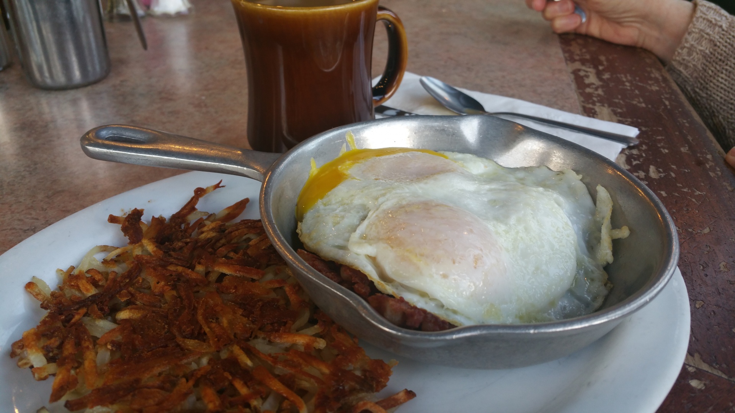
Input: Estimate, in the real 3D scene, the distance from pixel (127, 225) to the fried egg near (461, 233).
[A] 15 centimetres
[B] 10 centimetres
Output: [A] 15 centimetres
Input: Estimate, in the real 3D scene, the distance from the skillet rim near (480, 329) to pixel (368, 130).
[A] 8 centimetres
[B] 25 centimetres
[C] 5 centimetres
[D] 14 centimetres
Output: [D] 14 centimetres
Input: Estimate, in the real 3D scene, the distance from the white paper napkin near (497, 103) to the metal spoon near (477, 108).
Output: 3 centimetres
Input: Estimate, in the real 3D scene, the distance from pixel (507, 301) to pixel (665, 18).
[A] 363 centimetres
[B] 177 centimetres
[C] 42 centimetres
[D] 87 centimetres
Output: [C] 42 centimetres
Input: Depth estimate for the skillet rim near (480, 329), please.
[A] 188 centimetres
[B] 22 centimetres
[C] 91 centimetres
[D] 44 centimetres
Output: [B] 22 centimetres
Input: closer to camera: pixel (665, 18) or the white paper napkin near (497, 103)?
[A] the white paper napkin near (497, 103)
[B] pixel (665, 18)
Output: [A] the white paper napkin near (497, 103)
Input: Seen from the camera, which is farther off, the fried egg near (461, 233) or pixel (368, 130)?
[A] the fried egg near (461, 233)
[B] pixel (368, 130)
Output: [B] pixel (368, 130)
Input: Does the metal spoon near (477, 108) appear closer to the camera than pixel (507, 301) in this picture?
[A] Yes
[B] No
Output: [B] No
